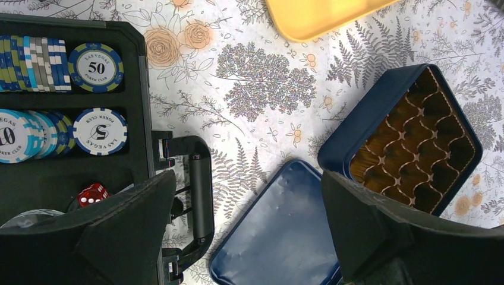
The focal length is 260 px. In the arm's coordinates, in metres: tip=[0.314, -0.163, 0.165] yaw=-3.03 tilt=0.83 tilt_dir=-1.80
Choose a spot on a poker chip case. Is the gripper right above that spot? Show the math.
Poker chip case: at (135, 119)
Spot straight below the gripper: (207, 150)
Gap right in the picture: about -0.068 m
Gap up in the picture: about 0.034 m
Picture right, in the arm's axes = (cos(yaw), sin(yaw)) = (cos(-3.03), sin(-3.03)) = (-0.994, -0.111)
Picture up, in the arm's axes = (-sin(yaw), cos(yaw)) = (0.111, -0.994)
Move = gap right * picture right + gap up * picture up = -0.068 * (-0.994, -0.111) + 0.034 * (0.111, -0.994) = (0.071, -0.026) m
Goal = tip + move = (0.314, -0.163) + (0.071, -0.026) = (0.385, -0.189) m
Distance to move = sqrt(0.071^2 + (-0.026)^2) = 0.076 m
Lined up (within 0.02 m)? 0.076 >= 0.02, so no
